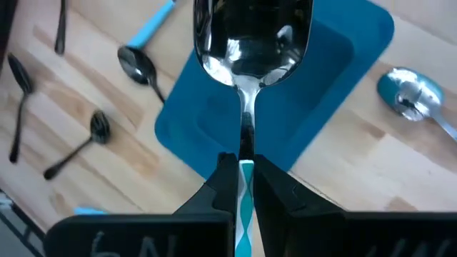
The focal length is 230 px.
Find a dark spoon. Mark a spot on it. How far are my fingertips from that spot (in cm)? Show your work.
Where the fingertips would meet: at (249, 167), depth ~ 10.9 cm
Dark spoon: at (137, 64), depth ~ 27.5 cm
Forward = object depth - fingertip depth = 27.5 - 10.9 = 16.6 cm
Right of the fingertips ~ -11.7 cm
Down from the fingertips ~ -9.4 cm
Distance = sqrt(forward**2 + right**2 + down**2) = sqrt(16.6**2 + (-11.7)**2 + (-9.4)**2) = 22.4 cm
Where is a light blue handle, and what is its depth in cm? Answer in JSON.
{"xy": [138, 42], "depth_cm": 28.3}
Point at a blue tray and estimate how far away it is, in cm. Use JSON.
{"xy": [197, 123], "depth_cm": 27.9}
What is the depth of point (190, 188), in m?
0.298
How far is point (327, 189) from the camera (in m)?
0.242
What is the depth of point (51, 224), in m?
0.404
